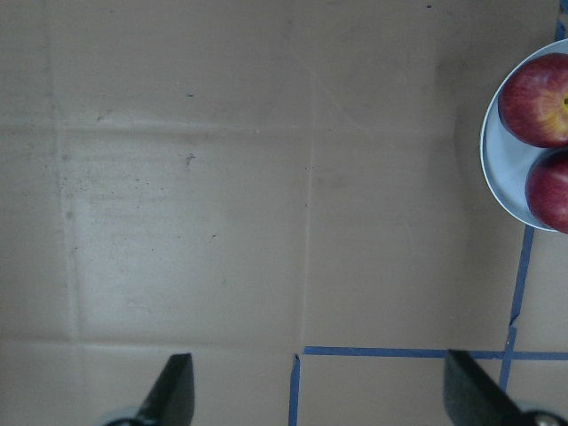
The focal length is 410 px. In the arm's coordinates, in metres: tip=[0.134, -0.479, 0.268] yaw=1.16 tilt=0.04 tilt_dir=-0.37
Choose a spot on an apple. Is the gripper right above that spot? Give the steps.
Apple: at (533, 97)
Spot straight below the gripper: (297, 228)
Gap right in the image ~ 0.193 m
Gap up in the image ~ 0.119 m
Image right, in the arm's axes = (cos(yaw), sin(yaw)) = (cos(1.16), sin(1.16)) = (0.399, 0.917)
Image up, in the arm's axes = (-sin(yaw), cos(yaw)) = (-0.917, 0.399)
Move = gap right * image right + gap up * image up = 0.193 * (0.399, 0.917) + 0.119 * (-0.917, 0.399) = (-0.032, 0.224) m
New position = tip + move = (0.134, -0.479) + (-0.032, 0.224) = (0.102, -0.255) m
Length of the move = sqrt((-0.032)**2 + 0.224**2) = 0.226 m
Lined up (within 0.02 m)? 0.226 >= 0.02, so no
